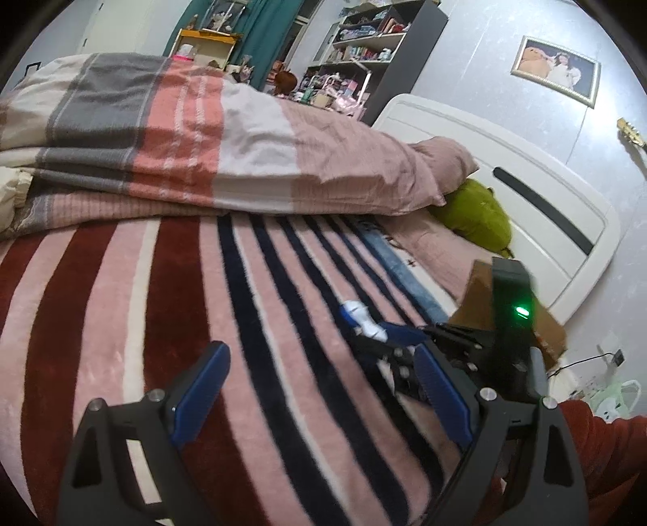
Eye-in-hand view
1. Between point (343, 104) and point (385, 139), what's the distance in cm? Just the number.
109.3
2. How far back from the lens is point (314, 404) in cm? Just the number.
23.3
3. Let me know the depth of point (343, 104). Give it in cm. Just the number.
139.8
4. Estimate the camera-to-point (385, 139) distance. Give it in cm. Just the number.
61.6
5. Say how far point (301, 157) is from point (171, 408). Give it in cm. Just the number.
50.0
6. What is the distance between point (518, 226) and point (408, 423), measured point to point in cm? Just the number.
87.8
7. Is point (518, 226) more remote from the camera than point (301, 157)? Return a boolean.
True
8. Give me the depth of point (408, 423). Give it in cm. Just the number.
24.9
